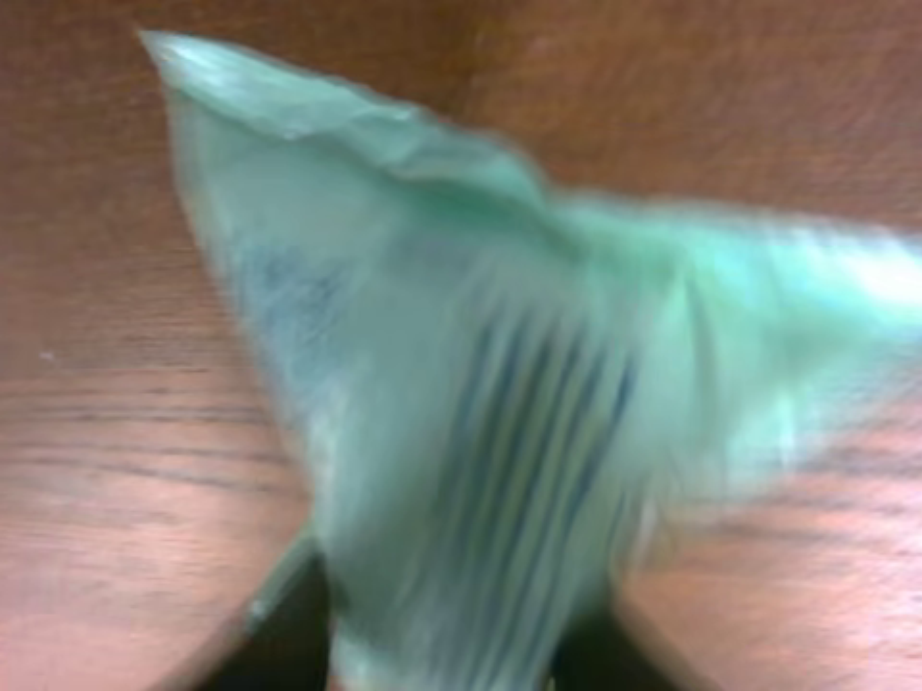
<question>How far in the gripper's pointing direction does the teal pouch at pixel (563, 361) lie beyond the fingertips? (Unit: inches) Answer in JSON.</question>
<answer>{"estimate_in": 2.1}</answer>
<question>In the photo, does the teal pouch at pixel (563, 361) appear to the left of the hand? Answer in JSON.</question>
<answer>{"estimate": false}</answer>
